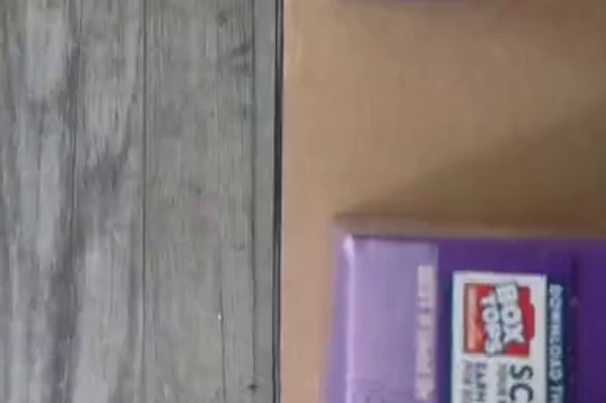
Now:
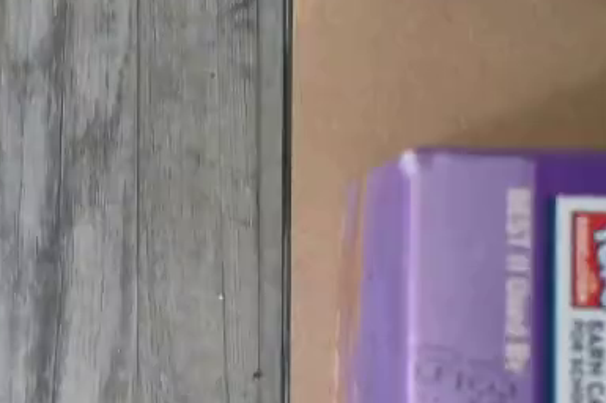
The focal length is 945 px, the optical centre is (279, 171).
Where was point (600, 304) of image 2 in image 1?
[484, 350]
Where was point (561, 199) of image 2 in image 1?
[456, 273]
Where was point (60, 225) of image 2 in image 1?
[73, 250]
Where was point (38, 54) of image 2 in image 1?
[54, 95]
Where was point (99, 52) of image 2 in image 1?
[109, 93]
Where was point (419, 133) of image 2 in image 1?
[394, 173]
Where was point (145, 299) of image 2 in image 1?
[150, 318]
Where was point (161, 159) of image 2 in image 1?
[165, 191]
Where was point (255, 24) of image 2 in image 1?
[251, 68]
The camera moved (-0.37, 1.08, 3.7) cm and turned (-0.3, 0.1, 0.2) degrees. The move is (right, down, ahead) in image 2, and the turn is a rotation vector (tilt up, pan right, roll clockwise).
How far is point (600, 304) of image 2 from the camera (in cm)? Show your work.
Match in image 1: (484, 350)
Lens distortion: small
Without the rotation = (484, 350) rotated by (0.3, -0.1, -0.2) degrees = (483, 344)
Parallax in x = 483 - 600 = -117 px
Pixels from centre = 483 - 279 = 204 px
Depth = (focal length * move right - pixels from centre * move ahead) / parallax = (945 * (-0.37) - 204 * 3.7) / (-117) = (-349.65 - 754.8) / (-117) = -1104.45 / (-117) = 9.4 cm
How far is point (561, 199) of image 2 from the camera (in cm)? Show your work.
Match in image 1: (456, 273)
Lens distortion: small
Without the rotation = (456, 273) rotated by (0.3, -0.1, -0.2) degrees = (455, 267)
Parallax in x = 455 - 561 = -106 px
Pixels from centre = 455 - 279 = 176 px
Depth = (focal length * move right - pixels from centre * move ahead) / parallax = (945 * (-0.37) - 176 * 3.7) / (-106) = (-349.65 - 651.2) / (-106) = -1000.85 / (-106) = 9.4 cm
